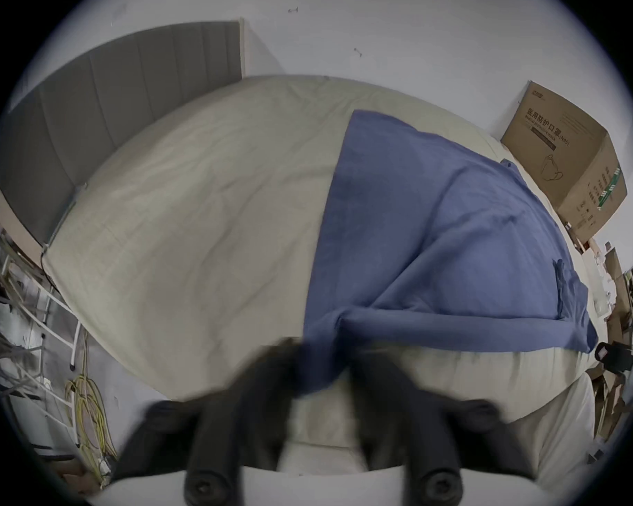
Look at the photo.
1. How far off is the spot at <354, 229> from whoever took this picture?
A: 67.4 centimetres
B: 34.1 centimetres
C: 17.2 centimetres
C
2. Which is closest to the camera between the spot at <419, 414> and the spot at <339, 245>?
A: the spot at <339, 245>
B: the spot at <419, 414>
B
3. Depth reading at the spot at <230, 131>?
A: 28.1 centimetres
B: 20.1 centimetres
A
